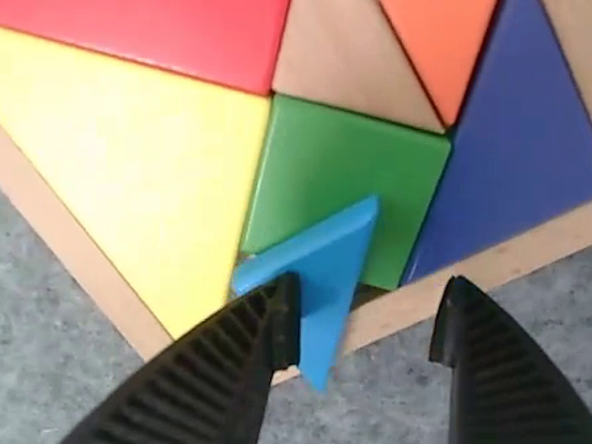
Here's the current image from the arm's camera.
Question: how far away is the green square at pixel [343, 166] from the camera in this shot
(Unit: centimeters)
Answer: 12 cm.

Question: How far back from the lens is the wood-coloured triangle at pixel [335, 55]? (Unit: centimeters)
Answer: 11 cm.

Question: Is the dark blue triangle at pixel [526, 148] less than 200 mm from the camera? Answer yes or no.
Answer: Yes.

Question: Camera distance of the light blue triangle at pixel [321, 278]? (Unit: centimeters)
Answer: 12 cm.

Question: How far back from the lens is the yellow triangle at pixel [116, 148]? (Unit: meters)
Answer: 0.12 m.

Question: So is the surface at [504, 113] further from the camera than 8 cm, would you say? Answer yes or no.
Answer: Yes.

